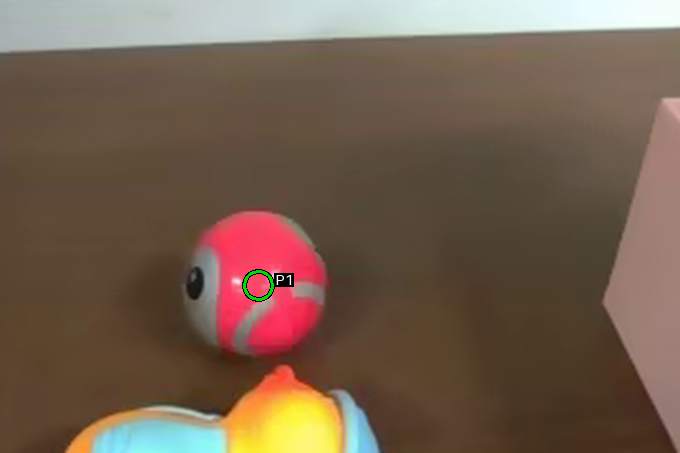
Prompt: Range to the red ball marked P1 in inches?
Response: It's about 12.2 inches away.

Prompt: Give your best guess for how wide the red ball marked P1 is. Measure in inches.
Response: About 2.2 inches across.

